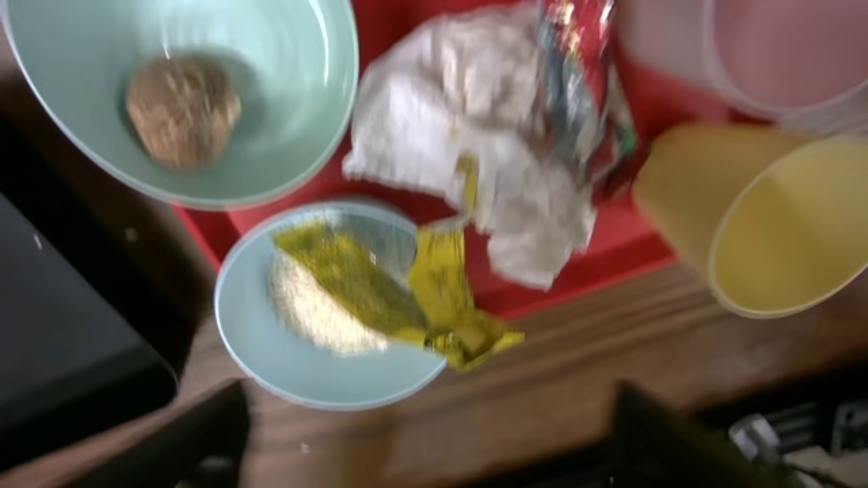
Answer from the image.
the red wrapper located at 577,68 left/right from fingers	right 0.052 m
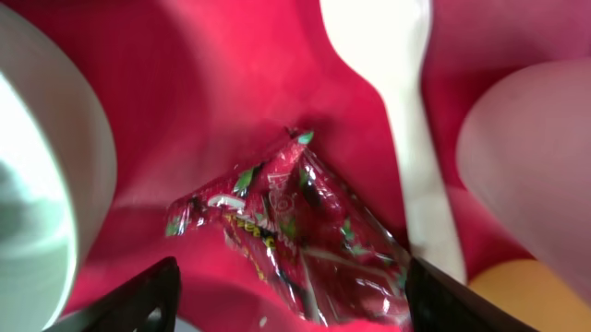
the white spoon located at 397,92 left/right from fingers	right 0.037 m
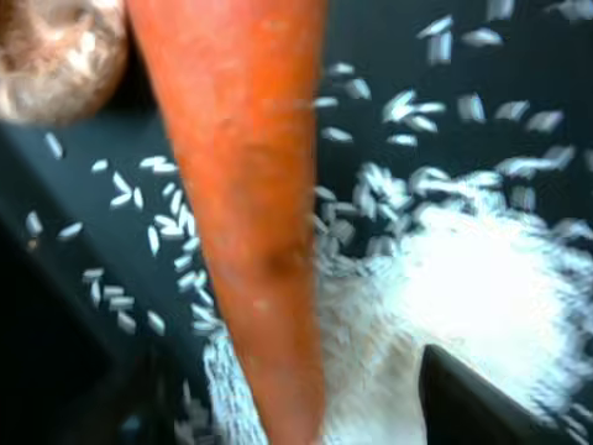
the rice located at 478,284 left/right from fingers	right 0.057 m
